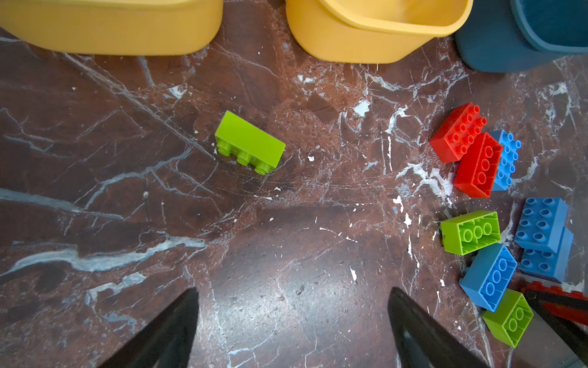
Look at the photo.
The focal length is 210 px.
[INFO] the blue brick near [484, 281] longest dimension (cm): 7
[INFO] spatial distance the blue brick near [484, 281] to the green lego near [242, 139] (cm): 29
[INFO] farther from viewpoint the green lego near [242, 139] vs the blue brick near [484, 281]: blue brick
